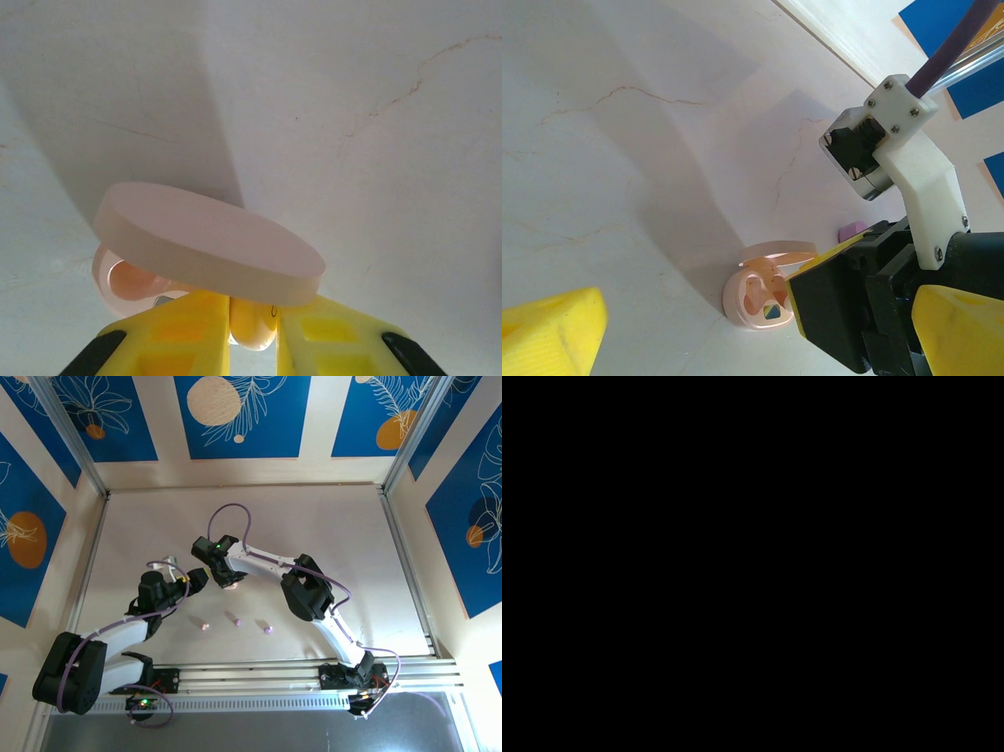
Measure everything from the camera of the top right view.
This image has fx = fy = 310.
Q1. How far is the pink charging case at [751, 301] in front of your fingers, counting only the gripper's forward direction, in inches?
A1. 3 in

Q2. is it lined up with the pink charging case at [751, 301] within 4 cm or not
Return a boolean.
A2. False

